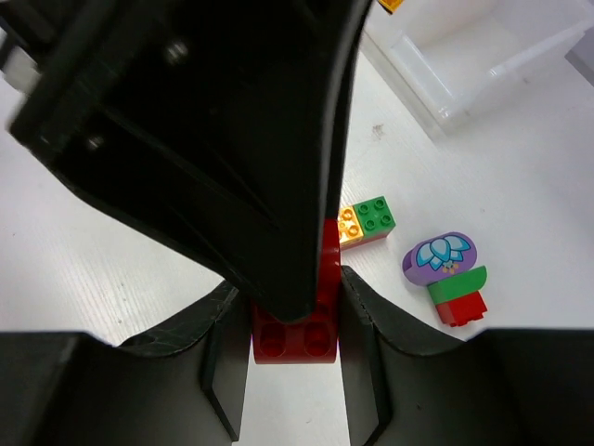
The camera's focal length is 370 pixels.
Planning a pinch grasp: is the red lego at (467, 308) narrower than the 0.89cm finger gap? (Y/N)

N

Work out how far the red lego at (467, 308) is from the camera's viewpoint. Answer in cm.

~31.9cm

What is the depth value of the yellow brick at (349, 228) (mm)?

~333mm

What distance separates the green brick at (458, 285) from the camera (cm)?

~32.5cm

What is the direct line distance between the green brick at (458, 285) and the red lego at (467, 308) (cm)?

~2.1cm

